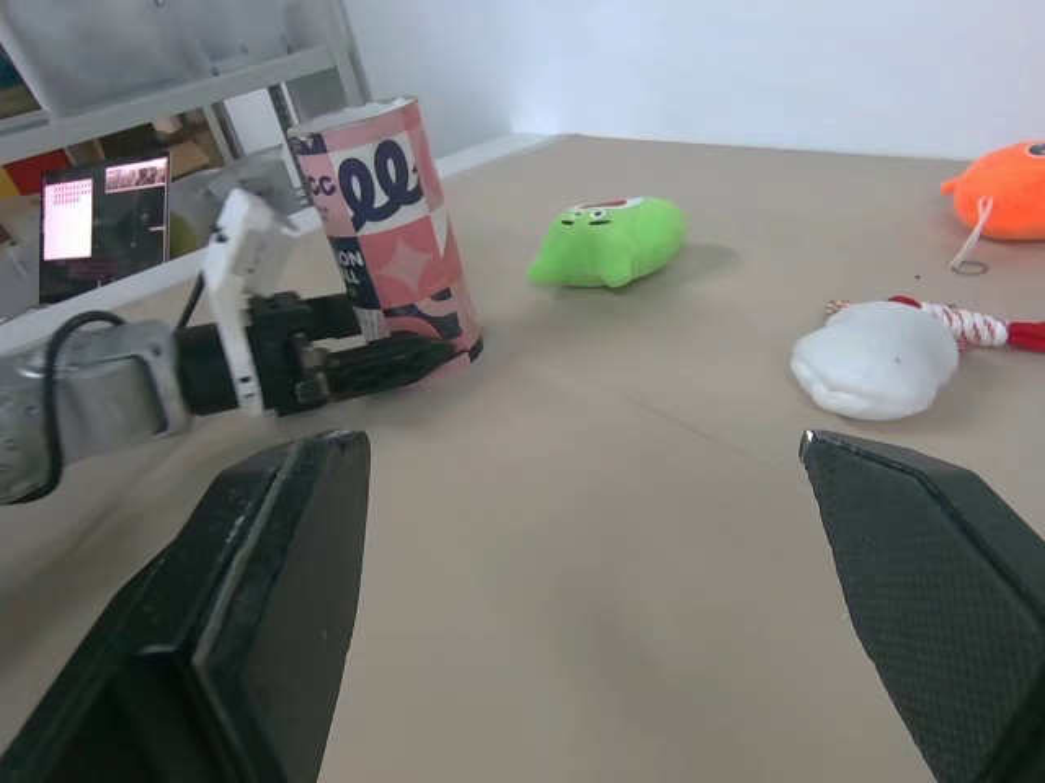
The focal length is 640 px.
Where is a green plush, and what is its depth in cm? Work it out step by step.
Position in the image: (611, 243)
Endpoints: (540, 254), (684, 234)
Size in pixels = sqrt((684 - 540)^2 + (254 - 234)^2) = 145 px
Physical size ≈ 10.0 cm
Depth = focal length * physical size / size in pixels = 640 * 10.0 / 145 = 44.1 cm
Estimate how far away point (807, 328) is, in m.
0.377
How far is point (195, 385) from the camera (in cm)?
33.6
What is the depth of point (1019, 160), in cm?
38.6
